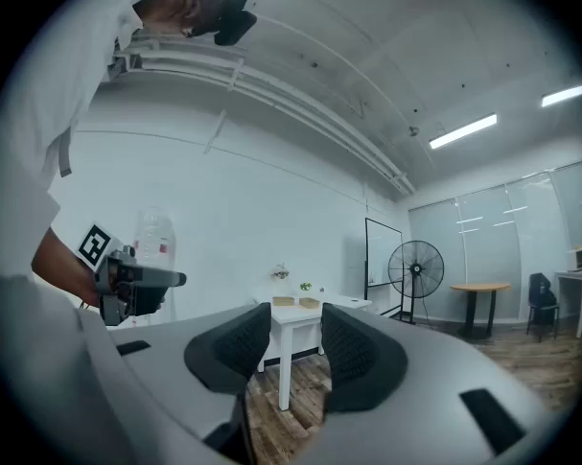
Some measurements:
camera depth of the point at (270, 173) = 1.6 m
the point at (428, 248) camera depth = 1.6 m
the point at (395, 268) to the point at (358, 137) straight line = 2.0 m
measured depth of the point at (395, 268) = 1.8 m
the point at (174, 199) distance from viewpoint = 1.1 m
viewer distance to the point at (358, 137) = 1.7 m
